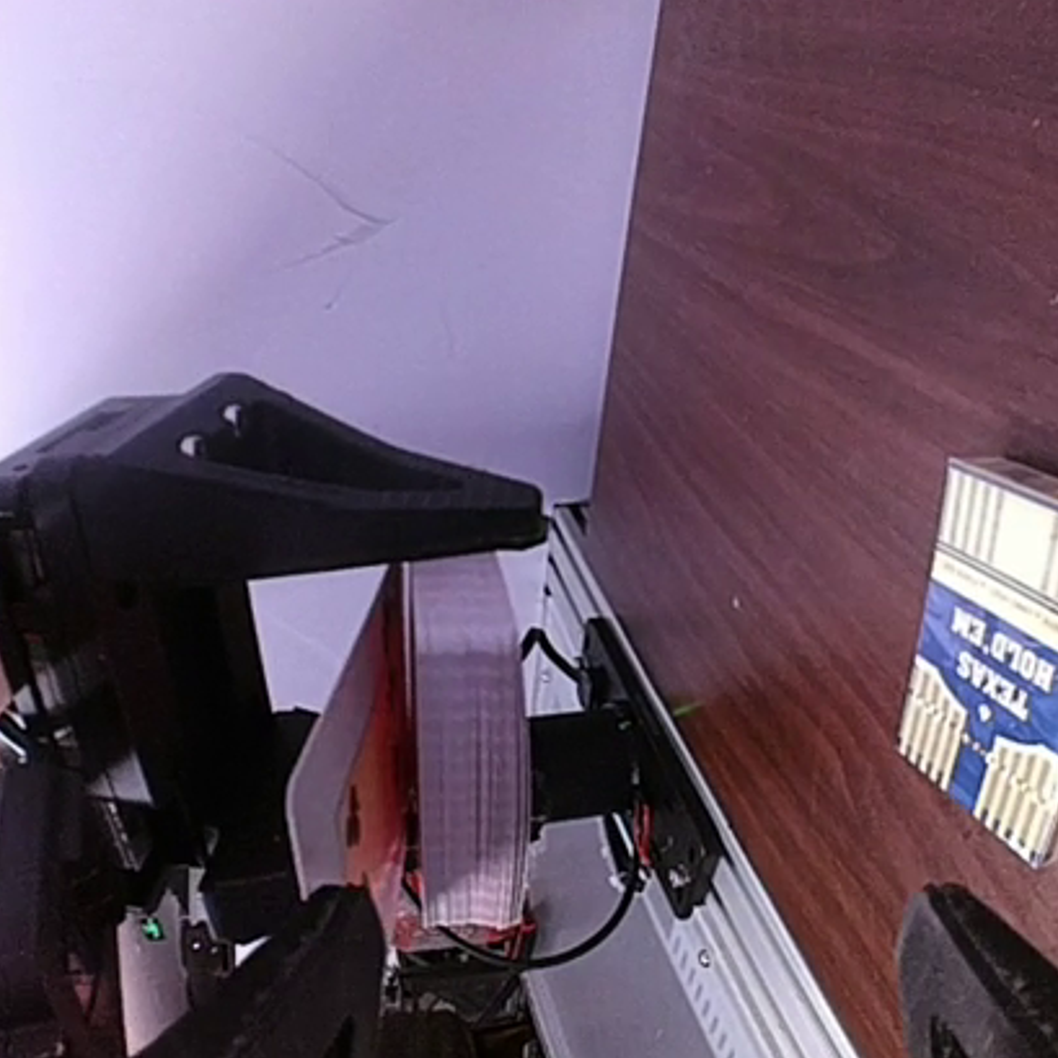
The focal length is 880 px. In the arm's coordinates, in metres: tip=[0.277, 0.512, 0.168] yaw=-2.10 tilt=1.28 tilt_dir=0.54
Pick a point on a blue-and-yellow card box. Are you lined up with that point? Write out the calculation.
Blue-and-yellow card box: at (1054, 575)
Where the gripper would land if lowered straight down: (640, 941)
Error right in the image ≈ -0.060 m (measured in the arm's xy plane; from this camera angle, the point appears right of the landing spot)
Error up in the image ≈ 0.035 m
Image right, in the arm's axes = (cos(yaw), sin(yaw)) = (cos(-2.10), sin(-2.10)) = (-0.505, -0.863)
Image up, in the arm's axes = (-sin(yaw), cos(yaw)) = (0.863, -0.505)
Move = error right × image right + error up × image up = -0.060 × (-0.505, -0.863) + 0.035 × (0.863, -0.505) = (0.061, 0.034) m
New position = tip + move = (0.277, 0.512) + (0.061, 0.034) = (0.338, 0.546) m
Length of the move = √(0.061² + 0.034²) = 0.070 m
Lined up (within 0.02 m)? 0.070 ≥ 0.02, so no
